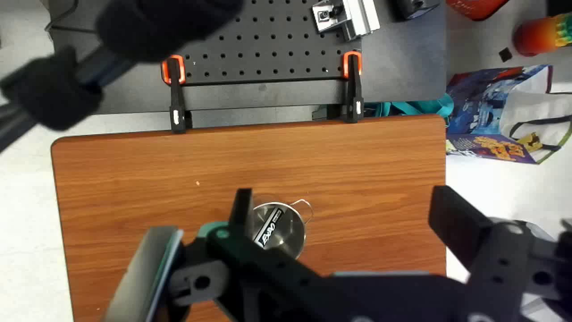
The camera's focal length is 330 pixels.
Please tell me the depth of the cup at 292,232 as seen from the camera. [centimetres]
About 49.8 centimeters.
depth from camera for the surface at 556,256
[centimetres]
About 10.7 centimeters.
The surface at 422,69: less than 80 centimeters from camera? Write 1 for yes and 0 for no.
1
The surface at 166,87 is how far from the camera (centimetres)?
About 47.8 centimeters.
